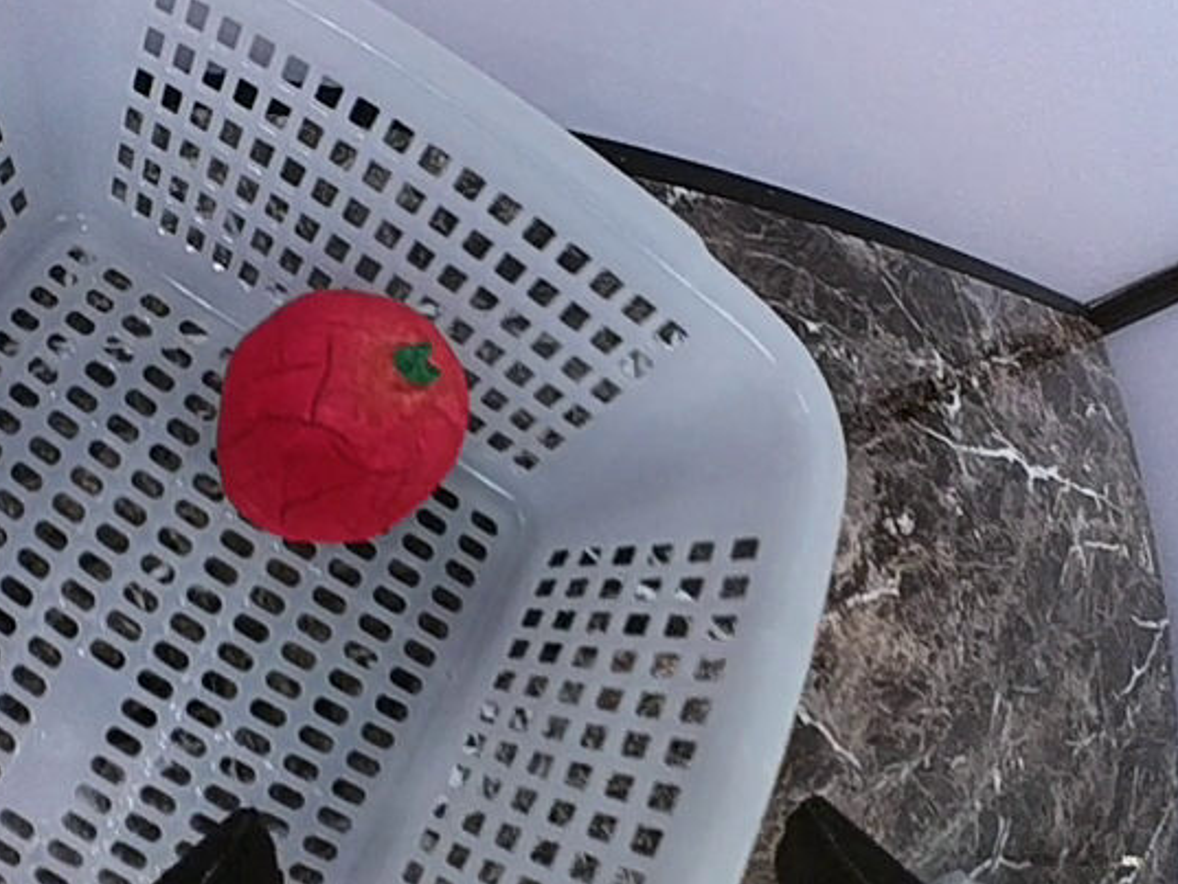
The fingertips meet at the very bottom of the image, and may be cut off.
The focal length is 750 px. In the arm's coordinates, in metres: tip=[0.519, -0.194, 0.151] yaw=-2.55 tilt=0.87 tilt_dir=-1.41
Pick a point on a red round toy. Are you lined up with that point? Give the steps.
Red round toy: at (343, 415)
Where the gripper would land if lowered vertically: (336, 775)
Error right in the image ≈ -0.016 m
Error up in the image ≈ 0.083 m
Image right, in the arm's axes = (cos(yaw), sin(yaw)) = (cos(-2.55), sin(-2.55)) = (-0.830, -0.558)
Image up, in the arm's axes = (-sin(yaw), cos(yaw)) = (0.558, -0.830)
Move = error right × image right + error up × image up = -0.016 × (-0.830, -0.558) + 0.083 × (0.558, -0.830) = (0.060, -0.060) m
New position = tip + move = (0.519, -0.194) + (0.060, -0.060) = (0.579, -0.254) m
Length of the move = √(0.060² + (-0.060)²) = 0.085 m
Lined up (within 0.02 m)? 0.085 ≥ 0.02, so no
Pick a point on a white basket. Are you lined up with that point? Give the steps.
White basket: at (709, 470)
Where the gripper would land if lowered vertically: (336, 775)
Error right in the image ≈ 0.079 m
Error up in the image ≈ 0.080 m
Image right, in the arm's axes = (cos(yaw), sin(yaw)) = (cos(-2.55), sin(-2.55)) = (-0.830, -0.558)
Image up, in the arm's axes = (-sin(yaw), cos(yaw)) = (0.558, -0.830)
Move = error right × image right + error up × image up = 0.079 × (-0.830, -0.558) + 0.080 × (0.558, -0.830) = (-0.021, -0.110) m
New position = tip + move = (0.519, -0.194) + (-0.021, -0.110) = (0.498, -0.304) m
Length of the move = √((-0.021)² + (-0.110)²) = 0.112 m
Lined up (within 0.02 m)? 0.112 ≥ 0.02, so no
